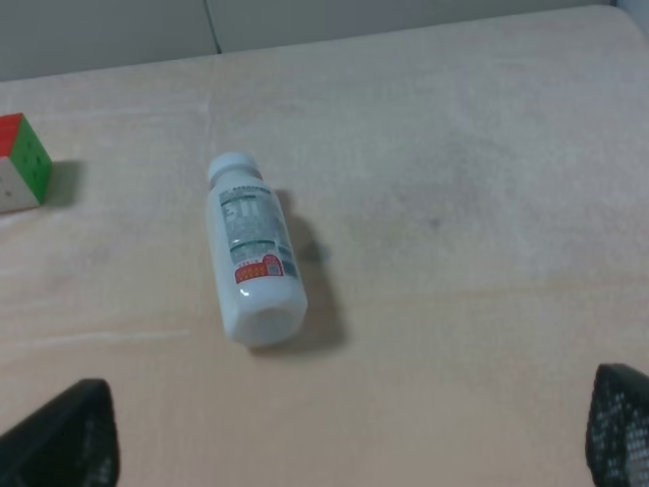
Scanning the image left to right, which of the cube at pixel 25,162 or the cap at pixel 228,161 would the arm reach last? the cap
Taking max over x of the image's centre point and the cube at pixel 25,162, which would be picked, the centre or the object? the centre
